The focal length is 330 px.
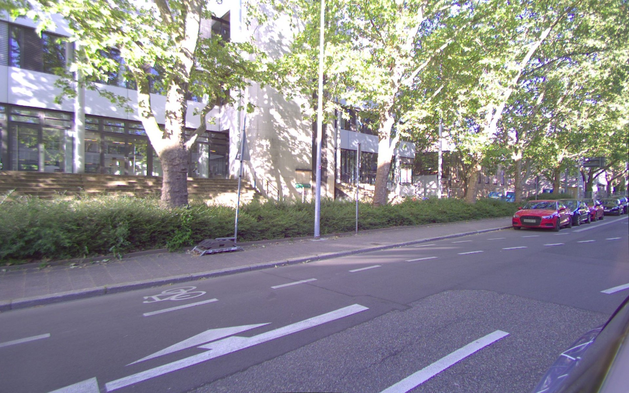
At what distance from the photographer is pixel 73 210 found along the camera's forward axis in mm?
7198

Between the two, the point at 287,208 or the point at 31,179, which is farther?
the point at 31,179

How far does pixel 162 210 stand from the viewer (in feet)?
25.9

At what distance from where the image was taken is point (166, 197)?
8.48 m

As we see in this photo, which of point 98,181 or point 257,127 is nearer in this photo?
point 98,181

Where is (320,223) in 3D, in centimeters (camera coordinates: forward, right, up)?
(1147, 36, -104)

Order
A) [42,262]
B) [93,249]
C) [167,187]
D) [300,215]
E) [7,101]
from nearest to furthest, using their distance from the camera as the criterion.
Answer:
[42,262]
[93,249]
[167,187]
[300,215]
[7,101]

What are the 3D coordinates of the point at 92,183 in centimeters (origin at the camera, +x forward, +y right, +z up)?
(1332, -890, 35)

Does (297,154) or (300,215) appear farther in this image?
(297,154)

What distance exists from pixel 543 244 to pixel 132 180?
16.2 metres

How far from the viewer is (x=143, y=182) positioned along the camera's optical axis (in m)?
14.8

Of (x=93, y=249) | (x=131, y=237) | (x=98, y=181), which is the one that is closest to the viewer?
(x=93, y=249)

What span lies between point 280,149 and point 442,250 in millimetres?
12472

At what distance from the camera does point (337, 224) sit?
38.2 ft

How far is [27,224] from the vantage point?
6.25 meters

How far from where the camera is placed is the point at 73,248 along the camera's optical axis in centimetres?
668

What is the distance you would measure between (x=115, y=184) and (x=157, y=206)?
712 cm

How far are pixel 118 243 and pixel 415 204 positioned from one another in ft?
43.8

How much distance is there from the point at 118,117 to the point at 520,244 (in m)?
20.1

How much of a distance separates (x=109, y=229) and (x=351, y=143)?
25.3 meters

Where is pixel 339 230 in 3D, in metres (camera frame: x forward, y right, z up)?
(11.54, 1.03, -1.30)

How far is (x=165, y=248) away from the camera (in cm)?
768

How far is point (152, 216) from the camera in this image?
7710mm
